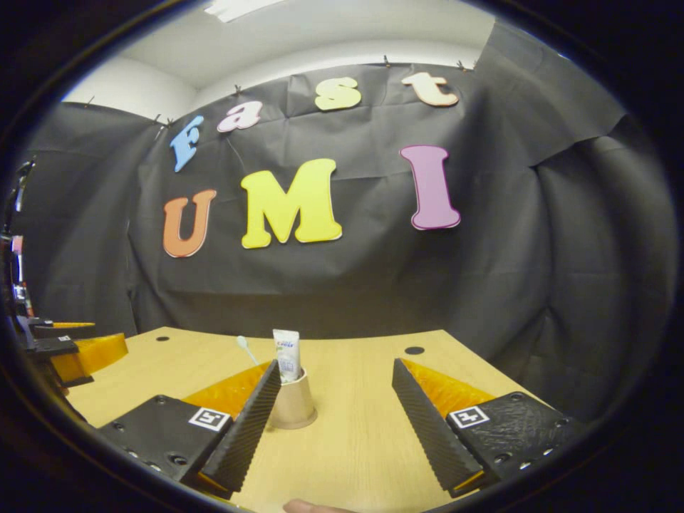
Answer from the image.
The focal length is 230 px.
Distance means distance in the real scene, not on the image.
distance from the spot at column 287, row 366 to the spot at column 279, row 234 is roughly 54.8 cm
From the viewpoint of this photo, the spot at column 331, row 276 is 70.6 cm away.
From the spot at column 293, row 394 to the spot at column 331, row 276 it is 46.6 cm.
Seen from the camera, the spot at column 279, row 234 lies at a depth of 75.4 cm.
